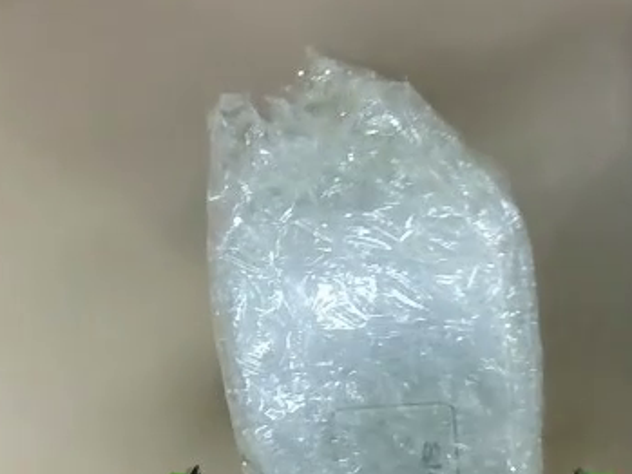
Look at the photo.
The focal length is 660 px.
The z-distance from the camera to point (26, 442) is 22 centimetres.
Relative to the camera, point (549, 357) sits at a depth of 17 centimetres.
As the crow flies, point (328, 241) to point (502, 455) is 5 centimetres.
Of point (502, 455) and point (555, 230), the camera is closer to point (502, 455).
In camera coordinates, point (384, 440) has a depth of 11 centimetres.
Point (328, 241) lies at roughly 10 centimetres from the camera.
